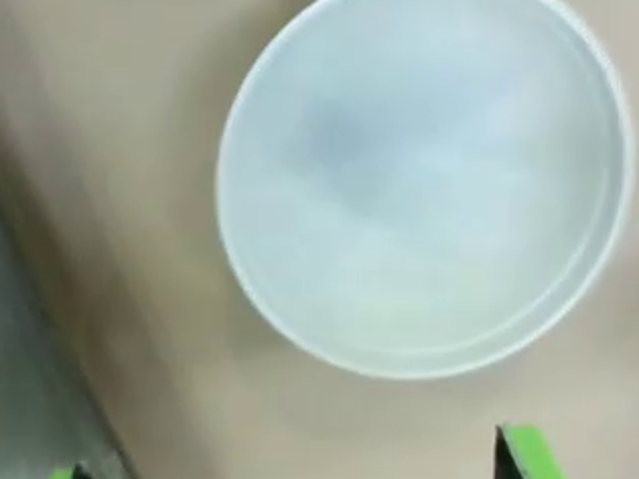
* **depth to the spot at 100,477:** 26.2 centimeters
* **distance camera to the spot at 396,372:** 20.6 centimeters
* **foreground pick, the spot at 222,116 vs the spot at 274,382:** the spot at 222,116
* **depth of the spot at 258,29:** 21.6 centimeters
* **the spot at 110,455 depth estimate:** 25.9 centimeters
